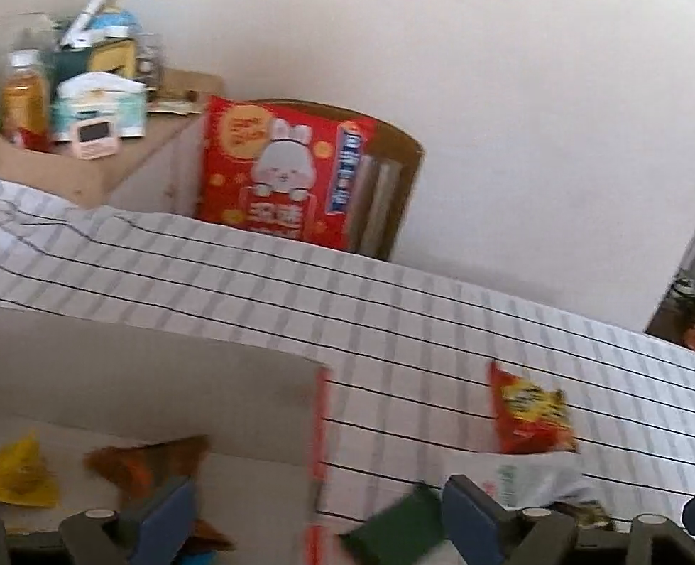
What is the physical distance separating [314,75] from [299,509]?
1.012 m

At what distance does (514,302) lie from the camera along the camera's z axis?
0.672 metres

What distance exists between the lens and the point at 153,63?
1038mm

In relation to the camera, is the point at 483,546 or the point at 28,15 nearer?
the point at 483,546

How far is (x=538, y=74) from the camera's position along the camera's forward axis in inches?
43.22

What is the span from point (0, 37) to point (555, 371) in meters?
0.908

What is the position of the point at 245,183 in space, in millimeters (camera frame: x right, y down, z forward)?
(-211, -213, 1099)

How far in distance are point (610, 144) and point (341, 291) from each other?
0.919m

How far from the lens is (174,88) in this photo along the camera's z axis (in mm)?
1092

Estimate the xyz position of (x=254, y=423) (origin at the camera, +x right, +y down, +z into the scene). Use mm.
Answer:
(-67, 101, 369)

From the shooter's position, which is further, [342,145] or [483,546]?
[342,145]

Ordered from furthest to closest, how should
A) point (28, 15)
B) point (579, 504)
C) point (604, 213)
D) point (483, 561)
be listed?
point (604, 213)
point (28, 15)
point (579, 504)
point (483, 561)

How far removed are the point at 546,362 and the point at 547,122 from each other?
78.0 cm

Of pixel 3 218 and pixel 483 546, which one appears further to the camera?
pixel 3 218

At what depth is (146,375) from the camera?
1.146 ft

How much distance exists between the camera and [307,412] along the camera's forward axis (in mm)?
362

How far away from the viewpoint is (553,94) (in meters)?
1.116

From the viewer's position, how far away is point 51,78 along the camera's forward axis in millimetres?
784

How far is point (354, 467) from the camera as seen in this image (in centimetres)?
40.8

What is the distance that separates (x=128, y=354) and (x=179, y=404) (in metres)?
0.053

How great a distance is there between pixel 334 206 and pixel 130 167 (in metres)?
0.508

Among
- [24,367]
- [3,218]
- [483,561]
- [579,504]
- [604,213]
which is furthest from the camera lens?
[604,213]

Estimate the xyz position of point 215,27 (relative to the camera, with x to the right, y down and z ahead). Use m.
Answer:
(-0.289, -0.592, 1.095)
